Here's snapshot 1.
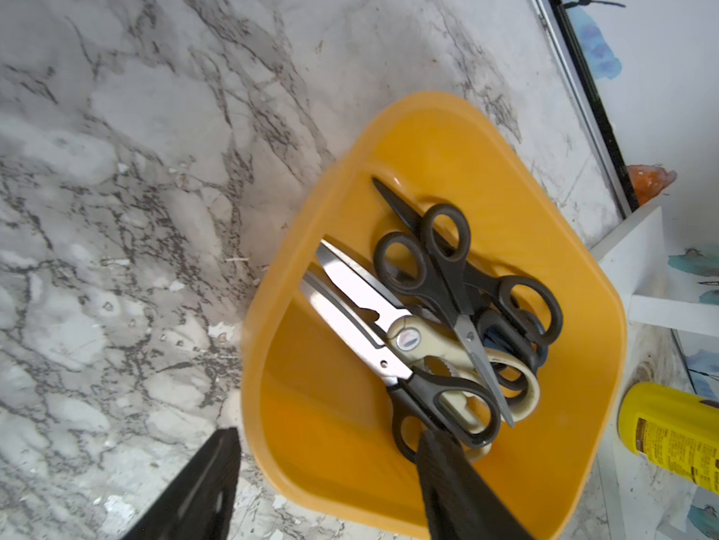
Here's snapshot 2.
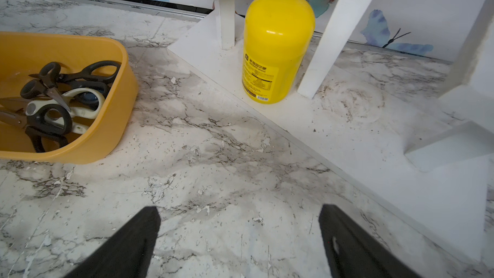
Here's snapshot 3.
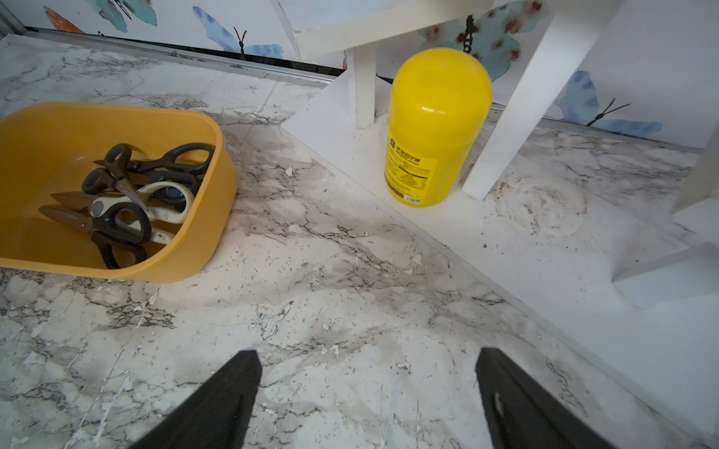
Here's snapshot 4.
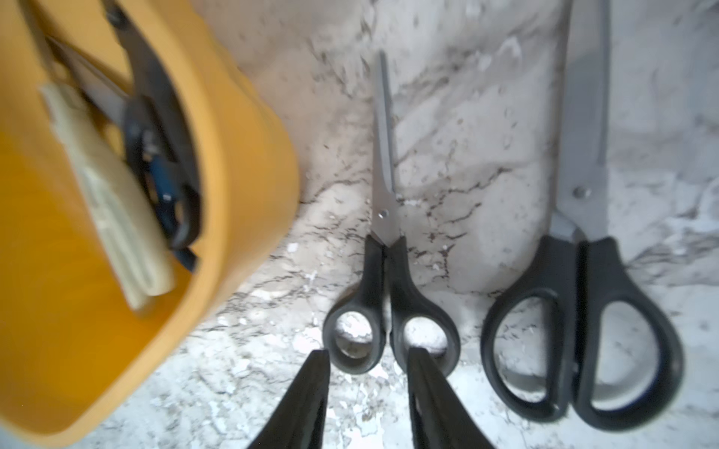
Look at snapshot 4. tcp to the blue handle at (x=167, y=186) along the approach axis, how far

48 millimetres.

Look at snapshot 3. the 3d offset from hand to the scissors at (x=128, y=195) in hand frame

Left 223 millimetres, up 3 millimetres, forward 160 millimetres.

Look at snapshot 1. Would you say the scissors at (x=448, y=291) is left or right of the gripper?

Right.

